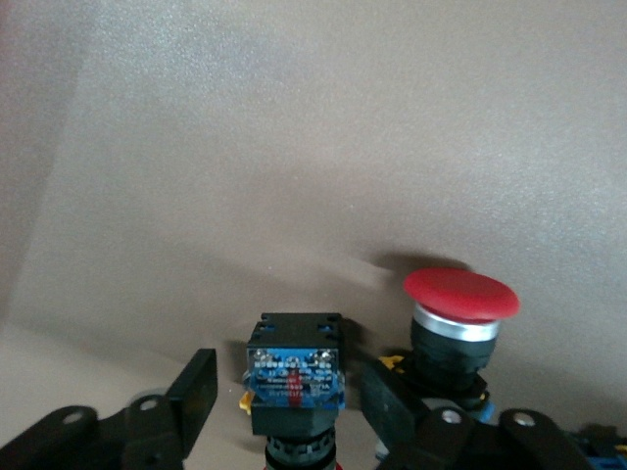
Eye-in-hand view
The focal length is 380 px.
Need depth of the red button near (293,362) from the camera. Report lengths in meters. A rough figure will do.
0.13
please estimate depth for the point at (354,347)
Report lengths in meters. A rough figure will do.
0.16
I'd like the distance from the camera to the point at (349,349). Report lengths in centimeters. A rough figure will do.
16
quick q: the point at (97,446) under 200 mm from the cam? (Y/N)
Y
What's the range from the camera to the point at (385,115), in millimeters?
136
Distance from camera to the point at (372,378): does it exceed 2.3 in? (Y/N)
Y
